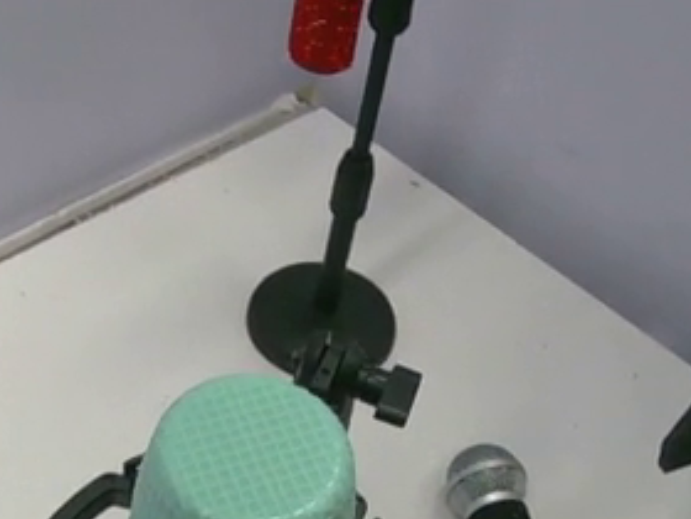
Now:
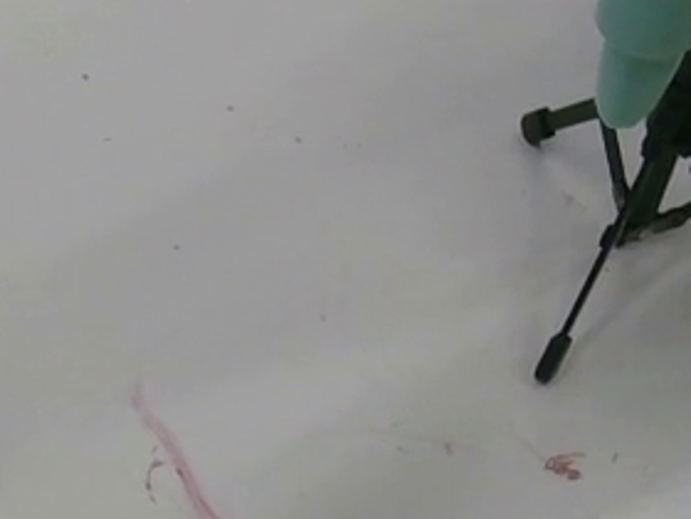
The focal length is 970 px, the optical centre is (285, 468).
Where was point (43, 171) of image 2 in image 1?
out of view
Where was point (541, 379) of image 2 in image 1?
out of view
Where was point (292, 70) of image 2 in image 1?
out of view
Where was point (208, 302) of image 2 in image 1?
out of view
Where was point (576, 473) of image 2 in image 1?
out of view
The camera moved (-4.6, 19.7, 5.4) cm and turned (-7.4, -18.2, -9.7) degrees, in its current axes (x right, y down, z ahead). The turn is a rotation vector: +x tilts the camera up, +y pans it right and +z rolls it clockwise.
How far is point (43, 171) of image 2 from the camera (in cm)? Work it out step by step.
Match in image 1: out of view, so can't triangulate
Depth by eye ≈ 51.5 cm
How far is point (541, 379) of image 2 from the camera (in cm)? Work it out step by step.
Match in image 1: out of view, so can't triangulate
Depth by eye ≈ 43.3 cm
